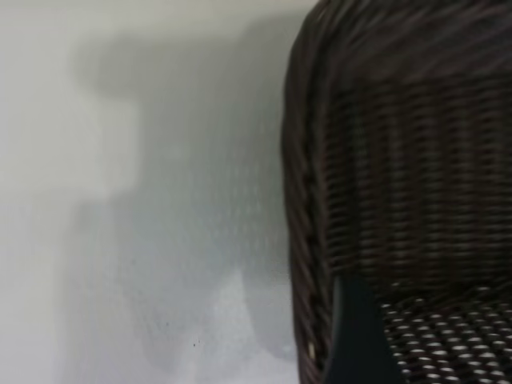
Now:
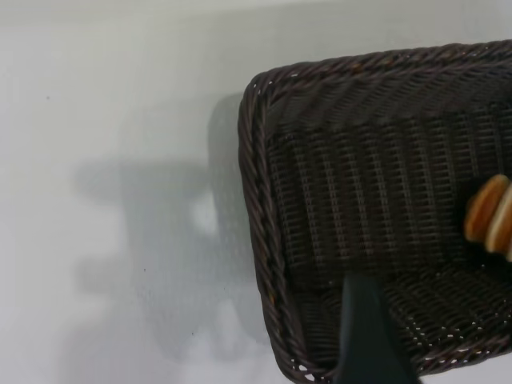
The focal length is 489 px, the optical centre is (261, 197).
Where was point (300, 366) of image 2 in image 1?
out of view
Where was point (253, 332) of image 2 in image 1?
[270, 347]
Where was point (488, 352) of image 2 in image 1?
out of view
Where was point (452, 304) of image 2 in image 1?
out of view
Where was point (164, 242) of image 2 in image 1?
[160, 225]
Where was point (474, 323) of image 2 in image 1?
out of view
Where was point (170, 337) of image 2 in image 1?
[161, 349]
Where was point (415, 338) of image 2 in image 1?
out of view
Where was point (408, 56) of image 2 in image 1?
out of view
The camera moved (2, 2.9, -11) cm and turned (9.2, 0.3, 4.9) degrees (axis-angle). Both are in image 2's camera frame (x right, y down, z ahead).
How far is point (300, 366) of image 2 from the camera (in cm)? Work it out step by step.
Same point in image 1: out of view, so can't triangulate
Depth by eye ~ 29.4 cm
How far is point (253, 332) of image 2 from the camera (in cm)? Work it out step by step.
Same point in image 1: (270, 347)
Lens distortion: small
Corrected for the turn = (270, 347) rotated by (-9.2, -0.3, -4.9) degrees = (285, 437)
Disparity in y = 437 - 332 = 105 px
Pixels from centre = 437 - 197 = 240 px
Depth = (focal length * move down - pixels from centre * move ahead) / disparity = (489 * 2.9 - 240 * (-11)) / 105 = (1418.1 - (-2640)) / 105 = 4058.1 / 105 = 38.6 cm
